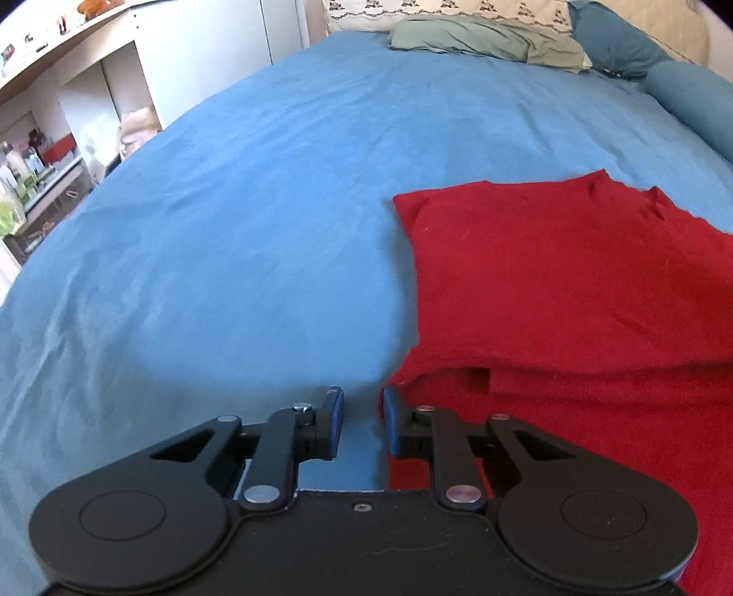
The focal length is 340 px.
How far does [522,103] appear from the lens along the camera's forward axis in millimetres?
418

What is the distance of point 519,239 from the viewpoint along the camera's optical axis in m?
0.21

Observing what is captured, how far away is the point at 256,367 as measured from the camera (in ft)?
0.55

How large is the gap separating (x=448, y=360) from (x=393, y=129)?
298 millimetres

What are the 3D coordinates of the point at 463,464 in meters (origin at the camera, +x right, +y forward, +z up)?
(0.023, 0.071, -0.034)

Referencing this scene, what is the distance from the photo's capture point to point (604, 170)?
0.26 meters

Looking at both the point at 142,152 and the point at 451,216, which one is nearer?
the point at 451,216

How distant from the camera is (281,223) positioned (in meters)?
0.24

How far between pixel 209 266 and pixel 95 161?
0.85 metres

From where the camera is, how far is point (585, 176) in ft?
0.85

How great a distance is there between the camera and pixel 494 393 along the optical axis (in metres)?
0.14

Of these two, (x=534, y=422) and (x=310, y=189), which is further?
(x=310, y=189)

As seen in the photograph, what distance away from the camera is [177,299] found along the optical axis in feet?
0.65

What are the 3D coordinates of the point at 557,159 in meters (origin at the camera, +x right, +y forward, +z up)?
(0.205, 0.293, 0.168)

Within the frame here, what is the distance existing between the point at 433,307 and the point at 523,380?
0.204ft

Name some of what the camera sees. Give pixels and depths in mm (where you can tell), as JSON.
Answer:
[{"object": "red knit garment", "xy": [572, 284], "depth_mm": 180}, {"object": "blue bed cover", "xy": [275, 206], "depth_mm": 255}, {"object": "teal bolster", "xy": [691, 101]}]

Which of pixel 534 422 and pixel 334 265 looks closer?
pixel 534 422

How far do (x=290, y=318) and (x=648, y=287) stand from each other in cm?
23.8
